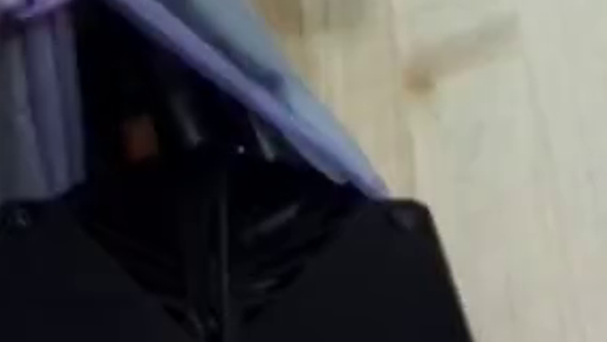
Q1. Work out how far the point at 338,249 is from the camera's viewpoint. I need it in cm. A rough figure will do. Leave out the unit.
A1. 16

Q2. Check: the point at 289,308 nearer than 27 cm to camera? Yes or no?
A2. Yes.

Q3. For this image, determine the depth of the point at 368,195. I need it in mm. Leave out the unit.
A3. 175

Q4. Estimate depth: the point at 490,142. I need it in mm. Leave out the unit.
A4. 298

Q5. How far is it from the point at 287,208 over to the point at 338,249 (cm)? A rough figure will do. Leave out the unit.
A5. 2

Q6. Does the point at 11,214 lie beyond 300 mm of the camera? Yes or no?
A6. No.

